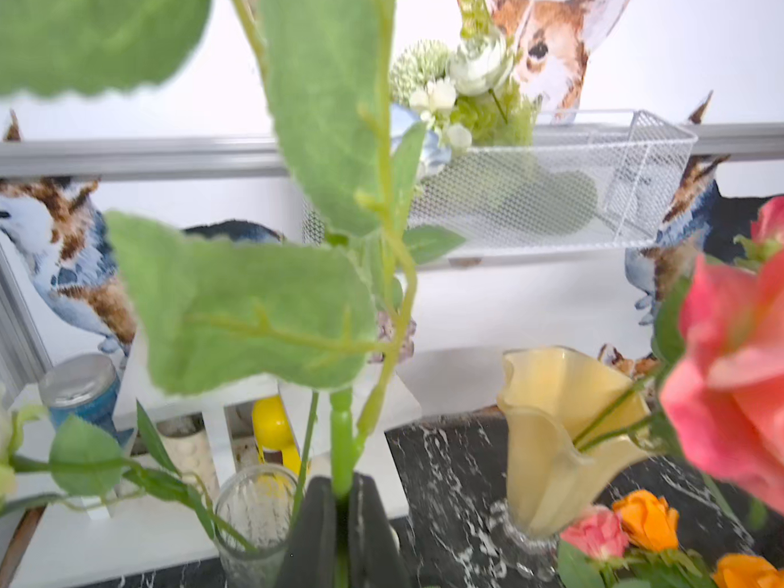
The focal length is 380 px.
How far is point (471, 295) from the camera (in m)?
0.569
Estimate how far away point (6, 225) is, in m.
0.455
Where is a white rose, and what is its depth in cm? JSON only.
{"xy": [479, 66], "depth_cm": 28.6}
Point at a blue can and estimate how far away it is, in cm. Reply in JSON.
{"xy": [78, 386], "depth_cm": 36.5}
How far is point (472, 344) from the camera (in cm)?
61.1
